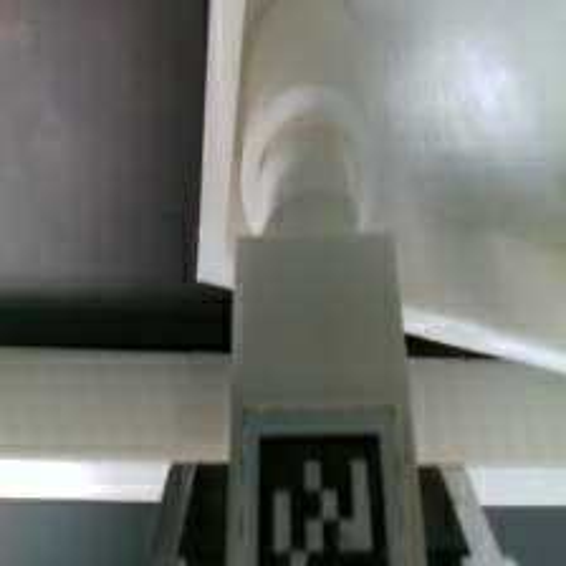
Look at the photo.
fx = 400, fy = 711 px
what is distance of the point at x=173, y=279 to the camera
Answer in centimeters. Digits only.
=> 15.4
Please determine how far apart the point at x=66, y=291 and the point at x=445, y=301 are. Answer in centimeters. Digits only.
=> 14.1
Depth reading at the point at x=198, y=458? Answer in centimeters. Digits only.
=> 15.6
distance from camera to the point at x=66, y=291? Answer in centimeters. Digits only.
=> 15.7
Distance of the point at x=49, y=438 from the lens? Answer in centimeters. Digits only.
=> 15.5
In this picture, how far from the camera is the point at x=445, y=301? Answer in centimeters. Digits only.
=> 13.2
